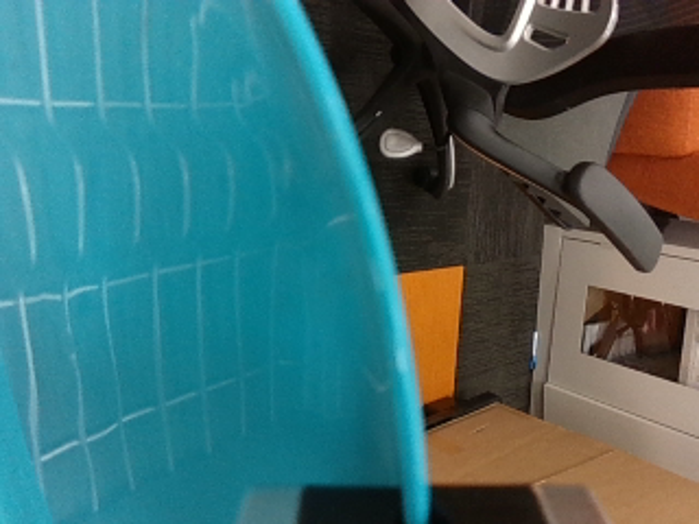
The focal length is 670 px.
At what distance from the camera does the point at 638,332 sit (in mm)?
1814

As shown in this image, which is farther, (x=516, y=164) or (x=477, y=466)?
(x=477, y=466)

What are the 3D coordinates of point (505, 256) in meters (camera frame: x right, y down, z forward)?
(0.385, -0.011, 1.776)

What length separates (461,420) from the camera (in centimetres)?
157.0

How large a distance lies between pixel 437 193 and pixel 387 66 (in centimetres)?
28.7

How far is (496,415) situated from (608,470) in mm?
307

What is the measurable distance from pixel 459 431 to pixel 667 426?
58.1 centimetres

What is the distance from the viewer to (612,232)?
35.36 inches

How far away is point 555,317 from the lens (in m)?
1.888

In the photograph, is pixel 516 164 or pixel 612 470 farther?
pixel 612 470

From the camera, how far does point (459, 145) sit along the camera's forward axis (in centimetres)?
158.4

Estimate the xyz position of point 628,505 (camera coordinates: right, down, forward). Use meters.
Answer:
(0.486, 0.445, 1.224)

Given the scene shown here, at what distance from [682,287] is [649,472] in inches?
20.83

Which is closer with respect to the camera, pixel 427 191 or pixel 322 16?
pixel 322 16

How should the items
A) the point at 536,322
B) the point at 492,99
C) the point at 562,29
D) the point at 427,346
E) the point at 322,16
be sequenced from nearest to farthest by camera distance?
the point at 562,29, the point at 492,99, the point at 322,16, the point at 427,346, the point at 536,322

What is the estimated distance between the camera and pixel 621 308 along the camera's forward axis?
184.7 centimetres

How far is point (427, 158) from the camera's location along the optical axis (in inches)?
59.40

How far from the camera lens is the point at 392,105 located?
1248 mm

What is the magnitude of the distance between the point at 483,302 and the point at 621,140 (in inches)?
20.36

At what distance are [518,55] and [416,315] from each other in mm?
876

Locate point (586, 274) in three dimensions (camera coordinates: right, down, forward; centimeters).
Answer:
(61.1, 3.6, 181.6)

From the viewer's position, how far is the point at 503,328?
1825 millimetres

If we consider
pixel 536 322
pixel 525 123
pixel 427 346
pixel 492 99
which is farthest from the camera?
pixel 536 322
